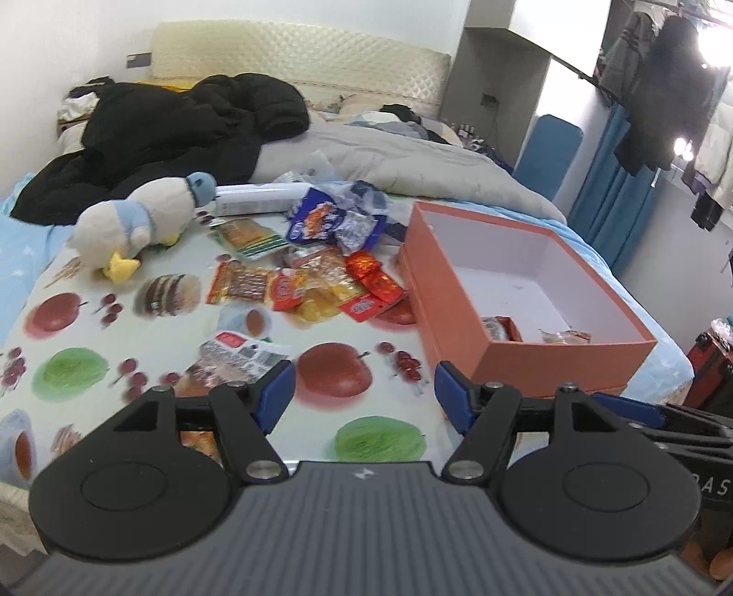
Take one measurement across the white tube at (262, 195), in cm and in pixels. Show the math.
Physical span ≈ 5.7 cm
Opposite edges: (262, 183), (264, 213)
Span in the image = √((264 − 262)² + (213 − 183)²) = 30 px
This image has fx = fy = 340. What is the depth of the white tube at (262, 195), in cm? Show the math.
Depth = focal length × physical span / span in the image = 340 × 5.7 / 30 = 64.6 cm
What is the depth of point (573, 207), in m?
2.158
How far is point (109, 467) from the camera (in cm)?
4.8
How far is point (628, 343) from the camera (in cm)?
32.2
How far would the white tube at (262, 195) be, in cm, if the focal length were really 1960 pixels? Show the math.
Depth = focal length × physical span / span in the image = 1960 × 5.7 / 30 = 372.4 cm
